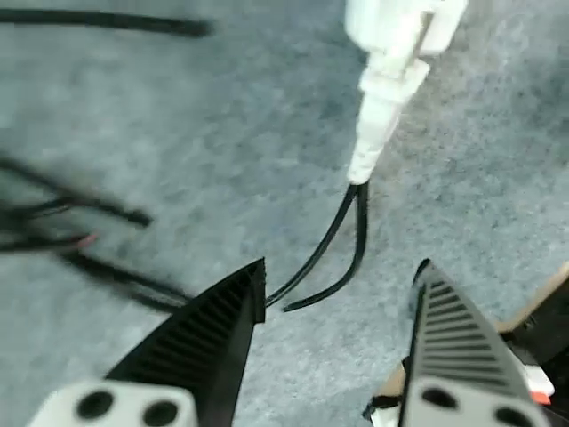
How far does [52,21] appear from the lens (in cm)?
11.4

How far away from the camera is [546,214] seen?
0.576ft

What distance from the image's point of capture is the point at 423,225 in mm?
173

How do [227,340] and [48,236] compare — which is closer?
[227,340]

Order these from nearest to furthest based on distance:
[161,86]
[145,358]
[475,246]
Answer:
[145,358], [161,86], [475,246]

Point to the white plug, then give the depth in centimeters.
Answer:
[381, 97], 10.3 centimeters

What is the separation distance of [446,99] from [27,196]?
0.506 feet

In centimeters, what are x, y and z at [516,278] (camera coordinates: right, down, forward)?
(11.5, 3.2, 19.9)

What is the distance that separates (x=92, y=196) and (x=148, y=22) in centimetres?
6.7

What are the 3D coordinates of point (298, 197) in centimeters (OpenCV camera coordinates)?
(0.6, -0.7, 15.8)

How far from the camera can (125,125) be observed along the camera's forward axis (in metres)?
0.136

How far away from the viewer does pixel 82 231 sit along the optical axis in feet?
0.520

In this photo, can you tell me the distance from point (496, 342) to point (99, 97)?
0.131 m

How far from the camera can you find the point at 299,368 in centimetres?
22.8

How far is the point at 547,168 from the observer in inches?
6.34

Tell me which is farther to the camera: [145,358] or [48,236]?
[48,236]

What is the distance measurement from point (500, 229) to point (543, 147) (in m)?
0.040

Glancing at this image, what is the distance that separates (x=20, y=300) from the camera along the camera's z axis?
176mm
